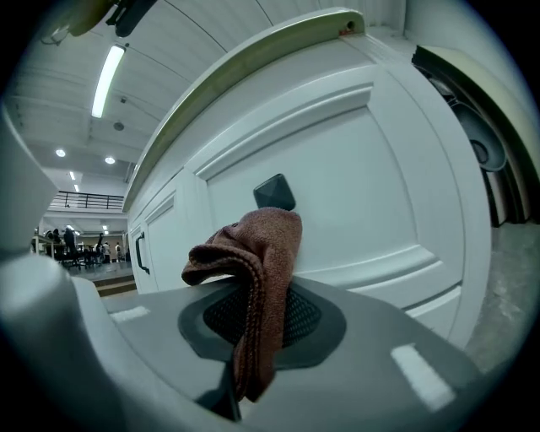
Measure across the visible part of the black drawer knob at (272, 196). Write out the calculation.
True size ≈ 2.9 cm
Edges: (257, 203), (290, 189)
Size in the image = √((290 − 257)² + (203 − 189)²) = 36 px
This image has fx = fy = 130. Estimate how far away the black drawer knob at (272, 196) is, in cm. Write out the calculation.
Depth = focal length × true size ÷ size in the image = 130 × 2.9 ÷ 36 = 10.5 cm
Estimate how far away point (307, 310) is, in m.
0.061
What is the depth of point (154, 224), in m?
0.250
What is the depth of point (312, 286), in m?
0.078
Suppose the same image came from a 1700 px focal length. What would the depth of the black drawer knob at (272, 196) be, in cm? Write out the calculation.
Depth = focal length × true size ÷ size in the image = 1700 × 2.9 ÷ 36 = 136.9 cm
